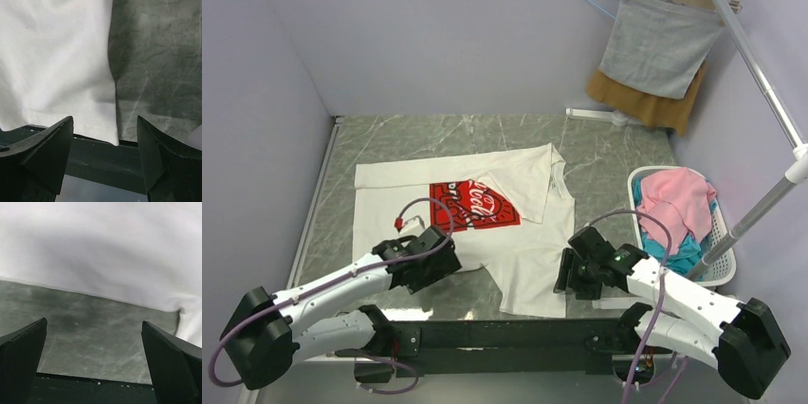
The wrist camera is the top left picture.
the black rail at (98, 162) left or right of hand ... Left.
